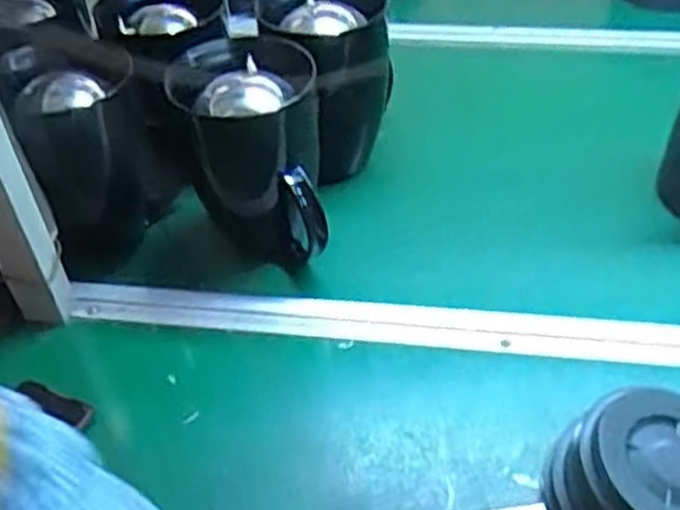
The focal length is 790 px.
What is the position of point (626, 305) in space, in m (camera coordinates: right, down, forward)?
(0.317, 0.057, 0.870)

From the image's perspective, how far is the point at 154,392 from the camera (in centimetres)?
67.3

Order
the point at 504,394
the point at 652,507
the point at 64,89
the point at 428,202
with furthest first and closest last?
the point at 428,202 > the point at 64,89 > the point at 504,394 > the point at 652,507

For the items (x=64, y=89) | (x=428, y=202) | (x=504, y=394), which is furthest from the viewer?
(x=428, y=202)

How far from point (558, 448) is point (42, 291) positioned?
0.470 meters

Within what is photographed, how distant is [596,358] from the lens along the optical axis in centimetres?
68.3

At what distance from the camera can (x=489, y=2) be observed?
133.7 cm

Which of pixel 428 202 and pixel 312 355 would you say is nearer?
pixel 312 355

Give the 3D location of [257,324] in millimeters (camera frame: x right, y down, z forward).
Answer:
(-76, 65, 733)

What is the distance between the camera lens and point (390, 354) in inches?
27.53

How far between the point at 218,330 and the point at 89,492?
1.253ft

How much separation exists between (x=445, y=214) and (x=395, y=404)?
1.214 ft

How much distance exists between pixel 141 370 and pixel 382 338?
0.704ft

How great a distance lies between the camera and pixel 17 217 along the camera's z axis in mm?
671

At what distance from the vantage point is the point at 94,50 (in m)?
0.762

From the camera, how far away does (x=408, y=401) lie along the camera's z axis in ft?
2.147

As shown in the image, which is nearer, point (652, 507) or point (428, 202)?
point (652, 507)

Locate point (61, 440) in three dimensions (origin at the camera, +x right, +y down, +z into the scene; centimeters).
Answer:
(-13.1, 8.8, 37.3)

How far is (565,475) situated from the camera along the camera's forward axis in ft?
1.899

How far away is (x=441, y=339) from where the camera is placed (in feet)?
2.313

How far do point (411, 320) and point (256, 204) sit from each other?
0.625ft

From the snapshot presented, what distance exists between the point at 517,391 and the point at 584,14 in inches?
36.42

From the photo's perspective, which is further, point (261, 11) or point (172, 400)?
point (261, 11)
